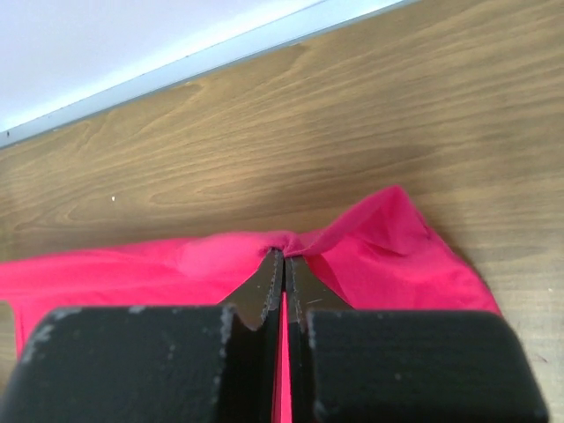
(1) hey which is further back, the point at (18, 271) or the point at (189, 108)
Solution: point at (18, 271)
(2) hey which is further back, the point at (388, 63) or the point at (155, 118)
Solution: point at (155, 118)
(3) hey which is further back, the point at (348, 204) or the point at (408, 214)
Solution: point at (348, 204)
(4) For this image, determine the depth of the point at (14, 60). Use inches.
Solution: 11.7
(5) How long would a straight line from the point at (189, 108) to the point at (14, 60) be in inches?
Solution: 6.1
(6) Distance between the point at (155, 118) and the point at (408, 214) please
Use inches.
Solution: 11.2
